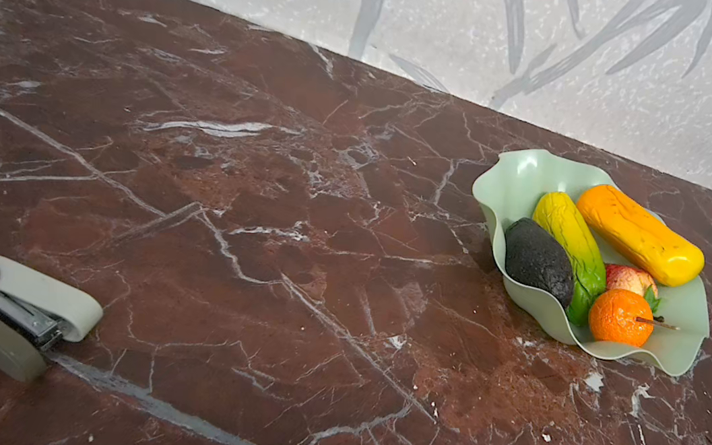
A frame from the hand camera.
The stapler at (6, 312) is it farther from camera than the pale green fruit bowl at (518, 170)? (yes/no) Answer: No
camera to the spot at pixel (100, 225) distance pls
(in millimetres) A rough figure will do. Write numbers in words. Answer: Three hundred twenty-two millimetres
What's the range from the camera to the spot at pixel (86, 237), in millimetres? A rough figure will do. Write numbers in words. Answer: Three hundred thirteen millimetres
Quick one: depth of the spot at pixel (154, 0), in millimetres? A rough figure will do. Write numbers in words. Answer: Five hundred ten millimetres
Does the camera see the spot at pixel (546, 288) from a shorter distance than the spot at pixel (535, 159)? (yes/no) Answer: Yes
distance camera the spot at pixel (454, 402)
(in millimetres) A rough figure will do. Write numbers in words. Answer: Three hundred two millimetres
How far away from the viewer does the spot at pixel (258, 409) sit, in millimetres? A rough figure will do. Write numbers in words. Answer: Two hundred sixty-nine millimetres
